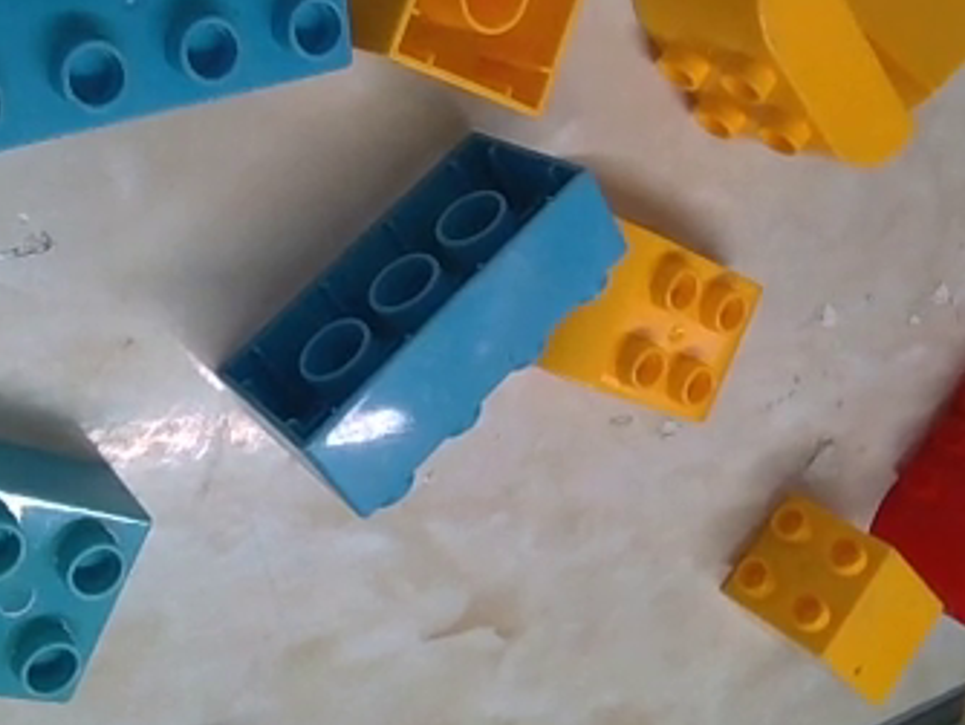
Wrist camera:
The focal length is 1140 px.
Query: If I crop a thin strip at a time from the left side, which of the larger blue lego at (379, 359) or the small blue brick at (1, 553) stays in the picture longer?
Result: the larger blue lego
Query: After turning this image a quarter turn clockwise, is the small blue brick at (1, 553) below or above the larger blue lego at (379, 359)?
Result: above
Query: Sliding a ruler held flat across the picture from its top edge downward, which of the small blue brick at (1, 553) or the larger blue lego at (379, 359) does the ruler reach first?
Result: the larger blue lego
